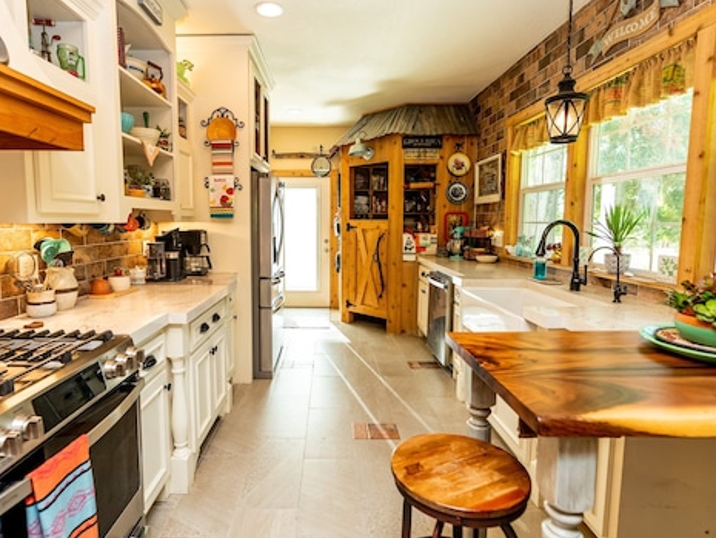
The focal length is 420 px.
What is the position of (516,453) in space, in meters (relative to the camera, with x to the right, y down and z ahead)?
(0.82, 0.98, 2.33)

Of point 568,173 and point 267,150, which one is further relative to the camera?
point 267,150

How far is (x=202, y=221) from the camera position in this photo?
320 cm

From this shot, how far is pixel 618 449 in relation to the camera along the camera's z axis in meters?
1.59

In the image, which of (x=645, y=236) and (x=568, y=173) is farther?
(x=568, y=173)

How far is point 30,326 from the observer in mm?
1438

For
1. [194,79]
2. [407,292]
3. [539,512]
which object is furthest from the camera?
[407,292]

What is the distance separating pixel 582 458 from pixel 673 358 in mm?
526

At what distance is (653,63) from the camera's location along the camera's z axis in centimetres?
236

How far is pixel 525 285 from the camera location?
3076 millimetres

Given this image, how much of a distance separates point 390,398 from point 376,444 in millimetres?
688

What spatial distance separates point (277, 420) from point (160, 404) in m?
1.13

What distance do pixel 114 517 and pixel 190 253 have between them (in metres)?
2.02

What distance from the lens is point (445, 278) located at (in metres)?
3.77

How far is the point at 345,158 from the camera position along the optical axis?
18.1 feet

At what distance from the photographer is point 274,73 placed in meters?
3.98

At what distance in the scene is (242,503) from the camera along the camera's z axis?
196 centimetres

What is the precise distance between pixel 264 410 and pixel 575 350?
2207mm

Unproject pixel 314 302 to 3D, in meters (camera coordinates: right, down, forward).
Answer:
(-0.70, 0.52, 6.41)

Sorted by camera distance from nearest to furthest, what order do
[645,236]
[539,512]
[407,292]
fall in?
1. [539,512]
2. [645,236]
3. [407,292]

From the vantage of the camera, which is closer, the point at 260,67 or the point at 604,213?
the point at 604,213

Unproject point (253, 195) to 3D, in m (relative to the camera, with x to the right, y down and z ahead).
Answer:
(-0.86, -0.60, 3.30)

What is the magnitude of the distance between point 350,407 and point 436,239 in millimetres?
2592
